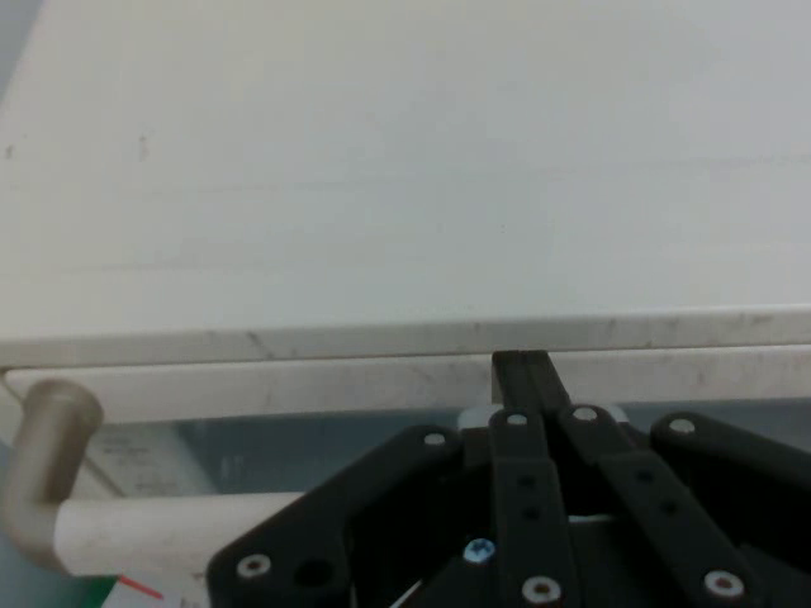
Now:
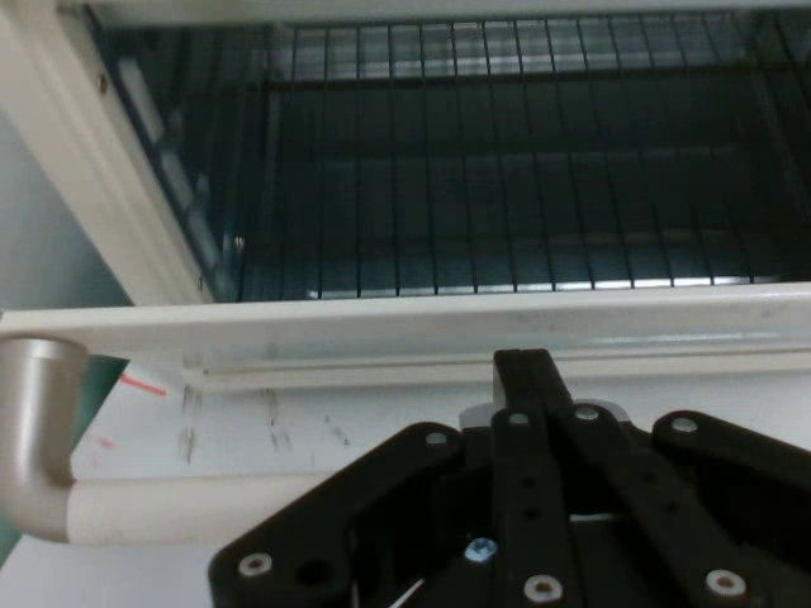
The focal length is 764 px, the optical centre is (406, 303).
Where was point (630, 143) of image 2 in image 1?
hidden
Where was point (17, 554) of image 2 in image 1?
out of view
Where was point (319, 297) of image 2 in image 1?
hidden
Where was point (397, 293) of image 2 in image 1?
hidden
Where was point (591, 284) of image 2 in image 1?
hidden
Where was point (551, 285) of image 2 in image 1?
hidden
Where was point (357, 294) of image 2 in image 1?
hidden
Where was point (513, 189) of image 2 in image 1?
hidden
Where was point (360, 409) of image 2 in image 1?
out of view
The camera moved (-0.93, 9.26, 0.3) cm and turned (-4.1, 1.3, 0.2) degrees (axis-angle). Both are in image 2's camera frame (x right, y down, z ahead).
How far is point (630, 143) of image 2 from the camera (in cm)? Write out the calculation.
Same point in image 1: hidden, so can't triangulate
Estimated depth: about 54.6 cm
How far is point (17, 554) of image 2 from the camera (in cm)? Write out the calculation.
Same point in image 1: out of view, so can't triangulate
Estimated depth: about 43.1 cm
